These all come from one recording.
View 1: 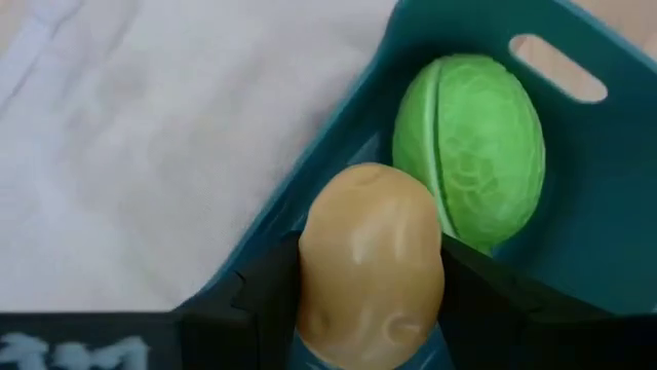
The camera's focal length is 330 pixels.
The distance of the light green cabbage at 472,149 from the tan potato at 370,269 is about 5.4 cm.
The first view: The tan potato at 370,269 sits 7.4 cm from the camera.
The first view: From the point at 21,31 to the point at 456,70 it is 16.9 cm.
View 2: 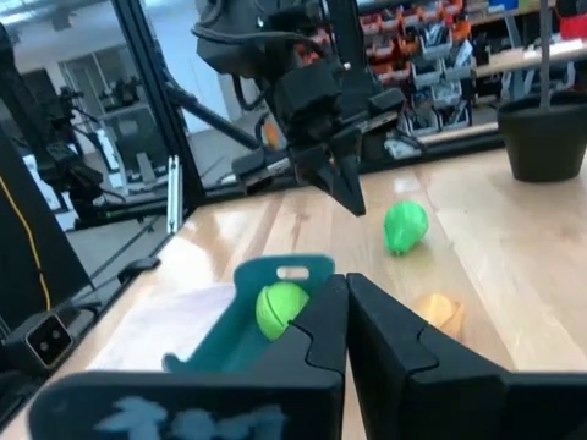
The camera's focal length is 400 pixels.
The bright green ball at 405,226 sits 43.3 cm from the camera.
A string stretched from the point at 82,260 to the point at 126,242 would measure 31.7 cm.
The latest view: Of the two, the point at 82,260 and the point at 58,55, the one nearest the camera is the point at 82,260.
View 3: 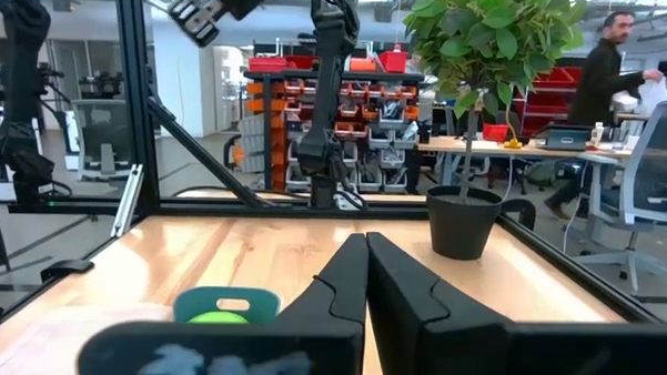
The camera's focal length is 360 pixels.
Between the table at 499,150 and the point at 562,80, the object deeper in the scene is the point at 562,80.
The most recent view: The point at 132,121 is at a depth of 66.6 cm.
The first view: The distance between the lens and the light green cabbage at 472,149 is 10.2 cm.
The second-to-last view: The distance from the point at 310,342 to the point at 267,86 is 35.5 cm.
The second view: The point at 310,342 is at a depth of 6.6 cm.
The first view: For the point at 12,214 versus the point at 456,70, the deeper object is the point at 12,214.
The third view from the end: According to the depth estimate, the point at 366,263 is 7.4 cm from the camera.
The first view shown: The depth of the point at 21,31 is 13.3 cm.
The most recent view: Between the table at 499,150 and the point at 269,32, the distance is 317.7 cm.
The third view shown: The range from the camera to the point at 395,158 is 231.2 cm.
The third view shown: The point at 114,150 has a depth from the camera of 298.9 cm.
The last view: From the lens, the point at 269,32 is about 431.3 cm away.
